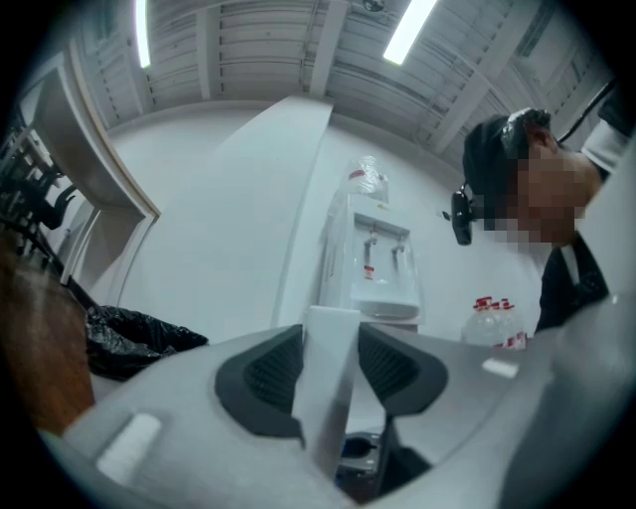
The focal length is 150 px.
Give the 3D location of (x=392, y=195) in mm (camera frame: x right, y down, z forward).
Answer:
(535, -451, 1072)

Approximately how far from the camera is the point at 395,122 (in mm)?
1602

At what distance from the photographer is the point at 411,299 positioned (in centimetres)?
42.8

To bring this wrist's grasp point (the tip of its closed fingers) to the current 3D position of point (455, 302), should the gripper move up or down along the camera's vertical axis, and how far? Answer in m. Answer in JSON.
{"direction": "down", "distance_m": 0.290}

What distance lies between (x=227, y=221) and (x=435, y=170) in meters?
2.363

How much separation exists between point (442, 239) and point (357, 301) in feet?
3.658

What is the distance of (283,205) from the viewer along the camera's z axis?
0.503m

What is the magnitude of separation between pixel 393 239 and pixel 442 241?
2.740 feet

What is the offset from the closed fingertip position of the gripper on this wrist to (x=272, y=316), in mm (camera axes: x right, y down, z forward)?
(-139, 111, 250)

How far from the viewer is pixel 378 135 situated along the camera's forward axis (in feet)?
5.235

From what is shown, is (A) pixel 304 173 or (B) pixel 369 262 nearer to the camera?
(B) pixel 369 262

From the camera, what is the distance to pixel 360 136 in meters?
1.444

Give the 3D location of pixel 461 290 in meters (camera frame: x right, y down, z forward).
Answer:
(1.018, 0.280, 0.859)

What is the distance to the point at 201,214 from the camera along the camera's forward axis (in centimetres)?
41.9

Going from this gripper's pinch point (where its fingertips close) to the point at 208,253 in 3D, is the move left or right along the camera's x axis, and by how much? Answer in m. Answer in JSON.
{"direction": "left", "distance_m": 0.346}

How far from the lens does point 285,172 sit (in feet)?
1.889

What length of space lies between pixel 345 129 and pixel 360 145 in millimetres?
370

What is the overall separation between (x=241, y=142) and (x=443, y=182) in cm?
214.1

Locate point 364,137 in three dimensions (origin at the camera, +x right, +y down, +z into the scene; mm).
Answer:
(470, -1333, 1453)

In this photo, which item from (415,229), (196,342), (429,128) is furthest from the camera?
(429,128)

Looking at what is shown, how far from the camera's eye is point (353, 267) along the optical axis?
0.437 metres

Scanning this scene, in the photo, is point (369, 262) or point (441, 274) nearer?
point (369, 262)

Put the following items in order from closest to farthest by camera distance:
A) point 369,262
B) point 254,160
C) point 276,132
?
point 369,262 < point 254,160 < point 276,132

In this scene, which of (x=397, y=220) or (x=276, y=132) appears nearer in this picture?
(x=397, y=220)

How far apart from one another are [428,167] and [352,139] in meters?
1.071

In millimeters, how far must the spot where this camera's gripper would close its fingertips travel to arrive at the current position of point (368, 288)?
342

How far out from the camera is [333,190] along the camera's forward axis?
924 mm
